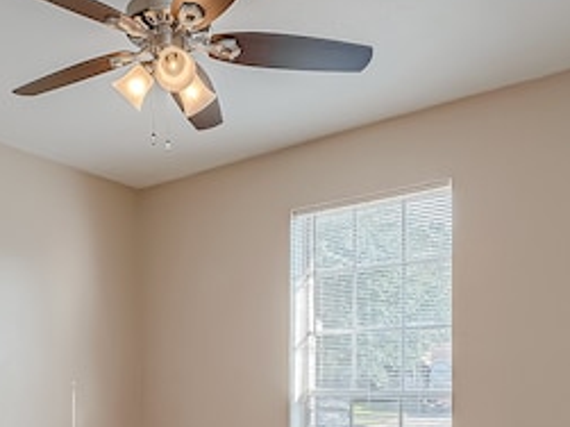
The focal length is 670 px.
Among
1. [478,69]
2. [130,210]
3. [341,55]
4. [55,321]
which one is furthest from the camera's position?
[130,210]

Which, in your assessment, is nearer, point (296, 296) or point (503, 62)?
point (503, 62)

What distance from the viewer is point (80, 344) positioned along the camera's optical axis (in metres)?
4.33

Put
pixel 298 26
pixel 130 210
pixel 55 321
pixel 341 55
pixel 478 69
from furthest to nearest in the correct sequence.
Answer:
pixel 130 210
pixel 55 321
pixel 478 69
pixel 298 26
pixel 341 55

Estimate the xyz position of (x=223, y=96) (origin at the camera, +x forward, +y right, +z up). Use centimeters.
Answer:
(352, -33, 58)

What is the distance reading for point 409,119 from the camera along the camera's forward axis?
395 cm

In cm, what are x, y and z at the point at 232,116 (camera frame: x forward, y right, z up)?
(380, -31, 52)

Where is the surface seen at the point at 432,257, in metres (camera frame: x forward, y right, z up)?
(3.79, 0.76, -0.26)

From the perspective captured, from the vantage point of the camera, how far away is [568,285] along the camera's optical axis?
3392 mm

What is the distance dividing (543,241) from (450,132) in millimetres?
741

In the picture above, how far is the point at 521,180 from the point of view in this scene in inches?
141

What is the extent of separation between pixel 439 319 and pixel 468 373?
0.32 metres

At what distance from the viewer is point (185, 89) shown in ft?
7.75

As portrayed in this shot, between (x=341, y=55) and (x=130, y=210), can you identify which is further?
(x=130, y=210)

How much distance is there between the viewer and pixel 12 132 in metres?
3.84

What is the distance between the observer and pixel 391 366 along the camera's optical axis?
3.82m

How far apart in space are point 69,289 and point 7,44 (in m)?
1.94

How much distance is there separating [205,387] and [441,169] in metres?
2.01

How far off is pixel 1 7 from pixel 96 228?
7.37ft

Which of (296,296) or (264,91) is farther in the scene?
(296,296)

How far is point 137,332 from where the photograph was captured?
4.81 m

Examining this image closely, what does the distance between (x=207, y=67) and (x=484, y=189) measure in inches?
60.2

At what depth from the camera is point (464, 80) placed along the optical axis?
3576 millimetres
